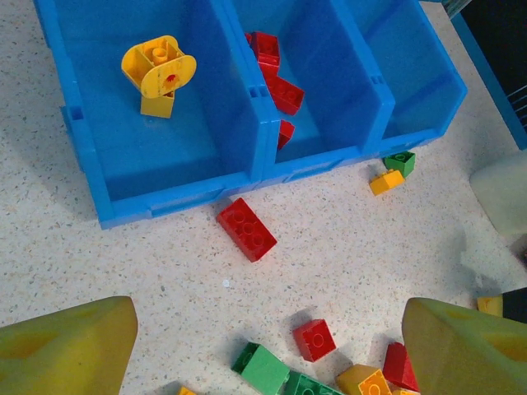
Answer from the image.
Operator: Which of the two gets the smaller horizontal pixel coordinate, the yellow lego at (387, 181) or the red lego at (239, 220)?
[1] the red lego
[2] the yellow lego
Robot: [1]
Operator: If the camera swivels sideways, in which direction, right or left, is the blue tray at (383, 96) lost before it is ever centred?
[1] right
[2] left
Robot: [2]
Operator: Moving rightward in the image from the red lego at (239, 220), is the gripper heading away from or toward the yellow lego at (387, 181)?
[1] toward
[2] away from
Robot: [1]
